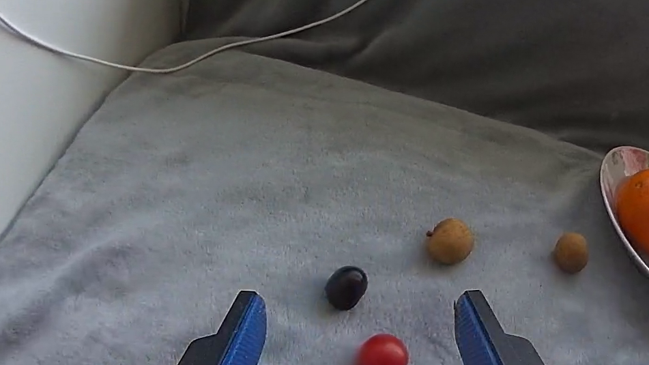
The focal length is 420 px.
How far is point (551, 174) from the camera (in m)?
0.330
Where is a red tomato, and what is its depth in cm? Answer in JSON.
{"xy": [382, 355], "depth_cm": 18.8}
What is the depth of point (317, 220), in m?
0.253
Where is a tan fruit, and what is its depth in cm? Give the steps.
Position in the image: (450, 241)
Edge pixels: (431, 258), (468, 227)
Apparent size = sqrt((468 - 431)^2 + (258 - 227)^2) = 48 px
Real size ≈ 2.8 cm
Depth = focal length * real size / apparent size = 420 * 2.8 / 48 = 24.5 cm
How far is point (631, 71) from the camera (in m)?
0.336
